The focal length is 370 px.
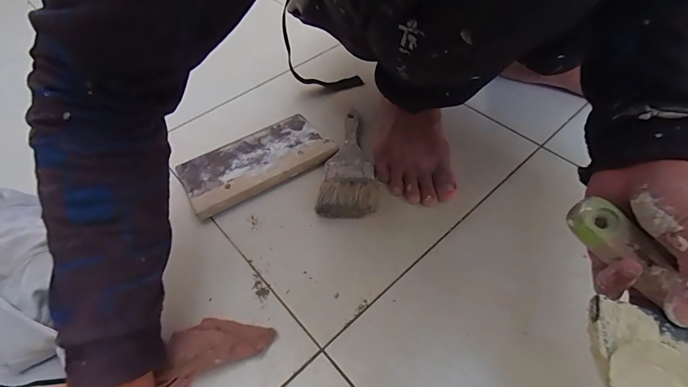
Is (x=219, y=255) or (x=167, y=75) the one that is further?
(x=219, y=255)

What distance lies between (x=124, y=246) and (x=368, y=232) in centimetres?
24.8

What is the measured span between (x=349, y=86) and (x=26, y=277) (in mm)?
490

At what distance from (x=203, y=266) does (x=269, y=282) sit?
84 millimetres

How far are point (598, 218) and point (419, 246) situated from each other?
0.644ft

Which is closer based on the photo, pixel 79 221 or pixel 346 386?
pixel 79 221

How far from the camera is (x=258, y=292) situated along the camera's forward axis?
39.5 cm

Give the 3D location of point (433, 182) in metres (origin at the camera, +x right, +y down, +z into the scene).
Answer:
(0.112, -0.014, 0.463)

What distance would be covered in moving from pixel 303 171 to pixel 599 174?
12.93 inches

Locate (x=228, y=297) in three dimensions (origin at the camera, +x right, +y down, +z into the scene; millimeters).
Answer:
(-123, 111, 394)

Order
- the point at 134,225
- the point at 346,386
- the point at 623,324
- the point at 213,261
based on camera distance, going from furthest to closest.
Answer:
the point at 213,261 → the point at 346,386 → the point at 134,225 → the point at 623,324

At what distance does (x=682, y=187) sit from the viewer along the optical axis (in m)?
0.22

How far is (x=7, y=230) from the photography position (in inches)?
15.68

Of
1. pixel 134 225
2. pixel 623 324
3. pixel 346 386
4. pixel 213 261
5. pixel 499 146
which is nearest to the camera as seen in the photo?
pixel 623 324

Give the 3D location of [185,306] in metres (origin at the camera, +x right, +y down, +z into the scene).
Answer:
(-0.167, 0.119, 0.389)

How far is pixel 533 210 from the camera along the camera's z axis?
0.45 meters

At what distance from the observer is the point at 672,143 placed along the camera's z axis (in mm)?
238

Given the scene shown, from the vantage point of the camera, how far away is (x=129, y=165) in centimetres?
29.0

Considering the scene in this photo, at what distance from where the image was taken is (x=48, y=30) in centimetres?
24.4

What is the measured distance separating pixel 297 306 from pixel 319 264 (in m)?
0.05

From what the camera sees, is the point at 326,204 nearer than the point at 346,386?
No

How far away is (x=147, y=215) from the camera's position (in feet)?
1.01

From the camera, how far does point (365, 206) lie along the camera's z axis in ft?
1.42
